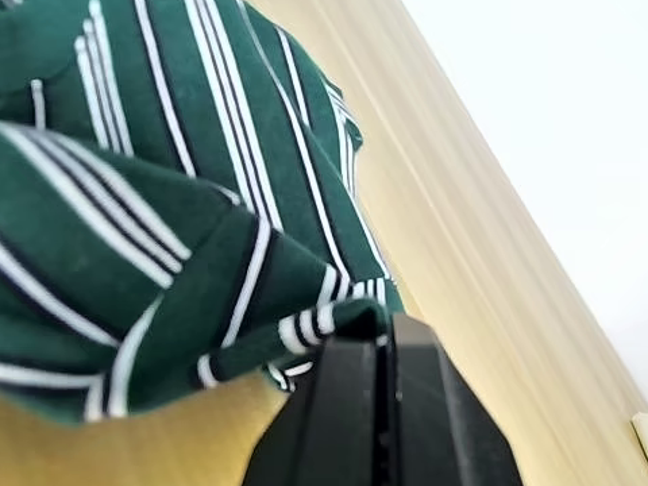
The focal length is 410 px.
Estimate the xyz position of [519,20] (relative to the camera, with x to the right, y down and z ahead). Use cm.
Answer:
(28.4, -32.0, 62.5)

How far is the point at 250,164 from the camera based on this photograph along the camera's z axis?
0.154m

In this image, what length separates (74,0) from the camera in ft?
0.490

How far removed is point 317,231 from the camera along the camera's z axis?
0.156 meters

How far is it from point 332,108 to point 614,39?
0.552m

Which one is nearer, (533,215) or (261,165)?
(261,165)

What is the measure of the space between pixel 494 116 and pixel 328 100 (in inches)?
20.07

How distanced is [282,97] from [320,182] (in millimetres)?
38

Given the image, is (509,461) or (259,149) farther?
(259,149)

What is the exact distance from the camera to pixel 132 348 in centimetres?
10.4

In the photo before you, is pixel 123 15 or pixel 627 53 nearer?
pixel 123 15

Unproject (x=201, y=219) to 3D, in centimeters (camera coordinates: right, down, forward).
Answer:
(-3.4, -0.6, 11.7)

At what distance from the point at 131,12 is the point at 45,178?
81 mm

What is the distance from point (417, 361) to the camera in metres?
0.069

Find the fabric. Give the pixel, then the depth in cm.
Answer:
(150, 191), 11.6 cm

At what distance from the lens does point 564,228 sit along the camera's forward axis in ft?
2.017

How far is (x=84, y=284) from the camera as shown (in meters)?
0.104

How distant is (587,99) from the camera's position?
1.935 feet
